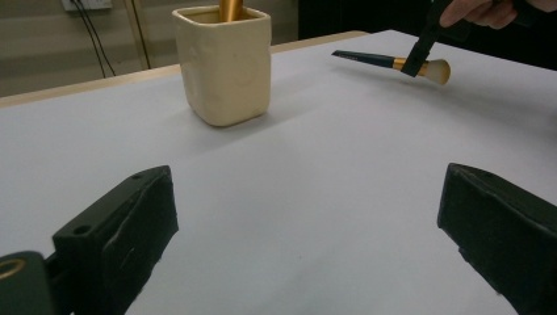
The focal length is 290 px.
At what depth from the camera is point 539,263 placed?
61 mm

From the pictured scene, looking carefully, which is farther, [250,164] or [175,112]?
[175,112]

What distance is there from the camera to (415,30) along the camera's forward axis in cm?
110.5

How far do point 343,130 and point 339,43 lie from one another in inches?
13.56

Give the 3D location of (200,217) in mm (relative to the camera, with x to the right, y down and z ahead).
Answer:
(-60, 46, 217)

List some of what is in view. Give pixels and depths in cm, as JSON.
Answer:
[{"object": "cream square cup", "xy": [225, 62], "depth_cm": 27.0}]

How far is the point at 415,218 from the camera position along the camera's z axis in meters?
0.222

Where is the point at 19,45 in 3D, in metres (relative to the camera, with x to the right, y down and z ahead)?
(-0.984, -0.425, 1.073)

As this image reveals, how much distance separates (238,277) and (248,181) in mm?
89

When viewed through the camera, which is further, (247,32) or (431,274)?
(247,32)

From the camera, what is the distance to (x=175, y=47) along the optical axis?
4.828 feet

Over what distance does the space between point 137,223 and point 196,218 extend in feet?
0.490

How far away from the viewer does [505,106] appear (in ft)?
1.252

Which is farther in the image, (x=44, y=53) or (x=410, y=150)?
(x=44, y=53)

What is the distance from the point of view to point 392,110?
1.189 ft

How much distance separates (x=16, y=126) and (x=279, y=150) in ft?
0.955

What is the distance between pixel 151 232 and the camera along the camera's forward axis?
0.257 feet

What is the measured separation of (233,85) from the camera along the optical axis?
0.289 metres
